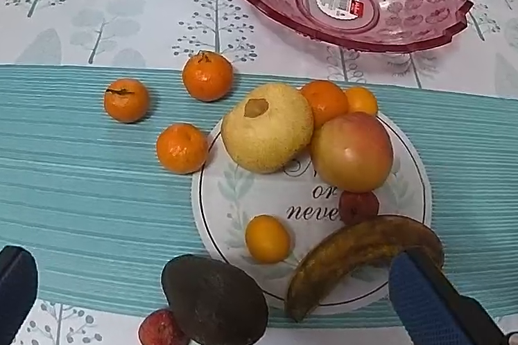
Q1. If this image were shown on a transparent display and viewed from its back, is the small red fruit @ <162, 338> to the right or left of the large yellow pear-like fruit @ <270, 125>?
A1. right

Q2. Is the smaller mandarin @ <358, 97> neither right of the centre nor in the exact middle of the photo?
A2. no

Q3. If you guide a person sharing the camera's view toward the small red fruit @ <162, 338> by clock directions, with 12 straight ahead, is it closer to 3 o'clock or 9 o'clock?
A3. 9 o'clock

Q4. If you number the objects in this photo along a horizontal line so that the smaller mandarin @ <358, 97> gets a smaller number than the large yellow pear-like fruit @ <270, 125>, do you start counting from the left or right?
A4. right

